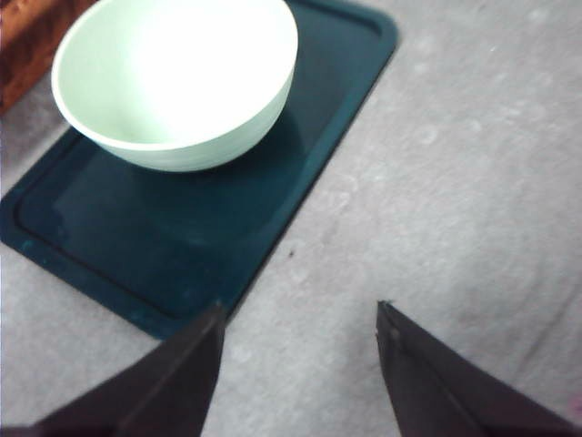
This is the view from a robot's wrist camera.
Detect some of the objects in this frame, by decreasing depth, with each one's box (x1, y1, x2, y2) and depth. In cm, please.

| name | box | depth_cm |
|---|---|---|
| light green bowl | [52, 0, 297, 171] | 27.3 |
| dark green tray | [0, 0, 396, 338] | 23.5 |

